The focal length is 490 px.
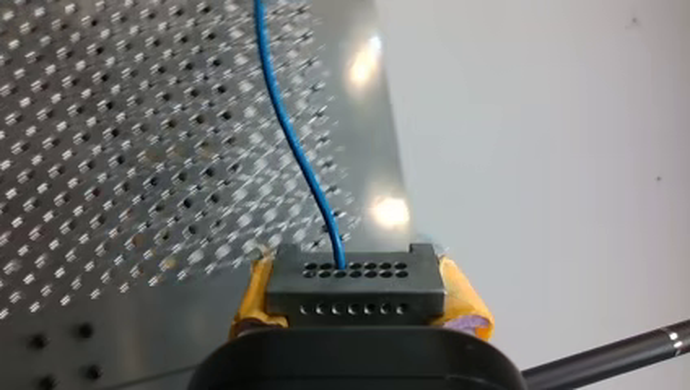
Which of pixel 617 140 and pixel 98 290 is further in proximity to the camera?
pixel 617 140

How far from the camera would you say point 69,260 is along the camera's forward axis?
349mm

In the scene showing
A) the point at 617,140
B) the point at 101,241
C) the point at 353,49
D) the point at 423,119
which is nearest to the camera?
the point at 101,241

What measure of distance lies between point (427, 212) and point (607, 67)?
21.6cm

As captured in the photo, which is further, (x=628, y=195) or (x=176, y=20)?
(x=628, y=195)

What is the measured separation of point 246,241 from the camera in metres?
0.374

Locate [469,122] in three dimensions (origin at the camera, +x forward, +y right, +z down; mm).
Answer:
(425, 106, -75)

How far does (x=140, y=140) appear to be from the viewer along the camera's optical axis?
35.8cm

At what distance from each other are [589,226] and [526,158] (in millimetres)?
92

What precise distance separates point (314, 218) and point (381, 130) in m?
0.089

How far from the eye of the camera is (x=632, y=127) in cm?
45.6

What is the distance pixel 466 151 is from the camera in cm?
42.6

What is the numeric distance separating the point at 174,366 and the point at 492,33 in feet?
1.226

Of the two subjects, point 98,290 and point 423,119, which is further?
point 423,119

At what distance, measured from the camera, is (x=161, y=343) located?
1.186ft

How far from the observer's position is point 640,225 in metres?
0.469

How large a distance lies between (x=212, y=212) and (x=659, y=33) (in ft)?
1.429

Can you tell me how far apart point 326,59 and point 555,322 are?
0.318 metres

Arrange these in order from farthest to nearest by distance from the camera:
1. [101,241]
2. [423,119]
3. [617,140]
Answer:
[617,140], [423,119], [101,241]

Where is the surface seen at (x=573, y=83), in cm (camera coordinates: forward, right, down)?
(44.3, 20.4, -11.3)

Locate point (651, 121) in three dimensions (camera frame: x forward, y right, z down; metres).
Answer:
(0.459, 0.284, -0.082)

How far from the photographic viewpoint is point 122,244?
35.6cm

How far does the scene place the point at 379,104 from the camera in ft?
1.296
